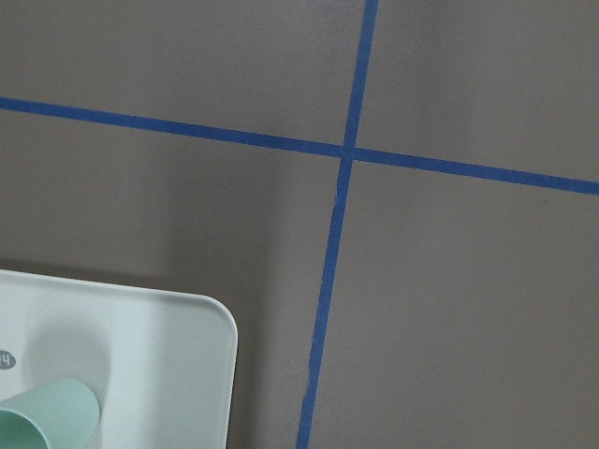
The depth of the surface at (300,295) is 361 mm.
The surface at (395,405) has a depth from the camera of 360 mm.
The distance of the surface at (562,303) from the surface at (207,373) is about 300 mm.
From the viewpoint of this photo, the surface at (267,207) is 361 mm away.
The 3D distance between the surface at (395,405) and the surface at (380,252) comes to 129 mm.
